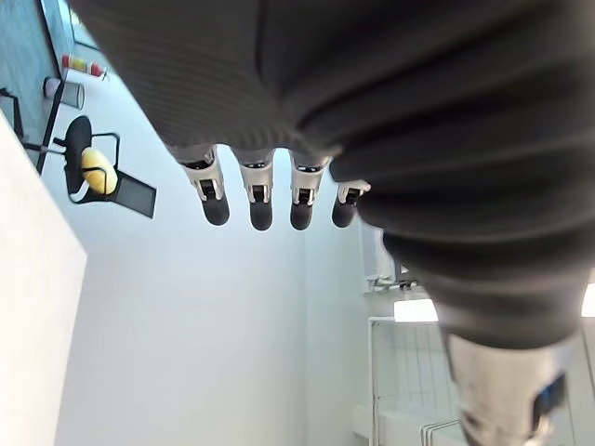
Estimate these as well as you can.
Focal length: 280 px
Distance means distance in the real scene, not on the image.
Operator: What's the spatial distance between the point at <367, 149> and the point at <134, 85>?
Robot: 63 millimeters.
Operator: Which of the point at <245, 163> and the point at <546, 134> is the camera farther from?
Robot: The point at <245, 163>.
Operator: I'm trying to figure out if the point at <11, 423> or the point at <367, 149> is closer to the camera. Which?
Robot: The point at <367, 149>.
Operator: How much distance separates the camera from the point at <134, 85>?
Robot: 74 millimeters.
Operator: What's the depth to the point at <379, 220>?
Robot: 77 millimeters.
